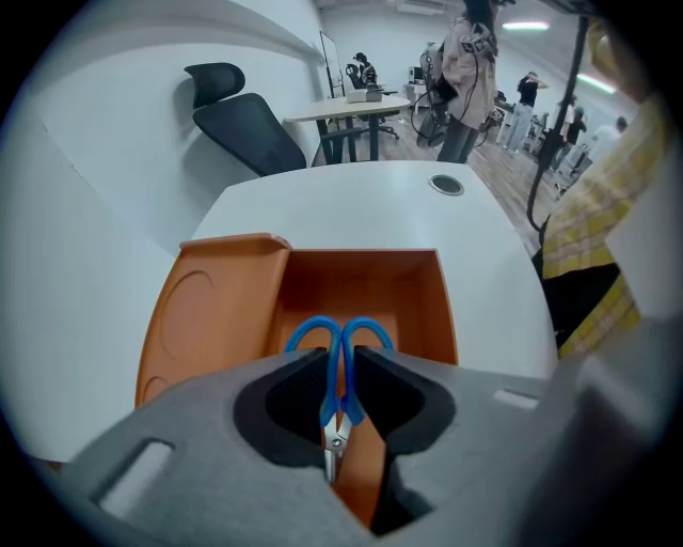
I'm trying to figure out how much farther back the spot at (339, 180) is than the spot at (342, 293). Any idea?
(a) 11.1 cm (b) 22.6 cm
a
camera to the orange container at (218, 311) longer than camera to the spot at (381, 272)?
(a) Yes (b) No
b
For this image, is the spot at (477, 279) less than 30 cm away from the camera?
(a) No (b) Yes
b
